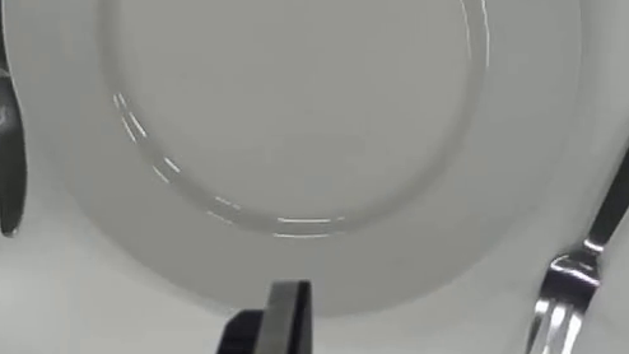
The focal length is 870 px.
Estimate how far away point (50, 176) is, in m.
0.45
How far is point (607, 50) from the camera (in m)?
0.38
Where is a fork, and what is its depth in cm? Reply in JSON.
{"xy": [625, 180], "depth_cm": 39.3}
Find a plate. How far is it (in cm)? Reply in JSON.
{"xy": [297, 40], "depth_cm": 39.3}
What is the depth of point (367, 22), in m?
0.38
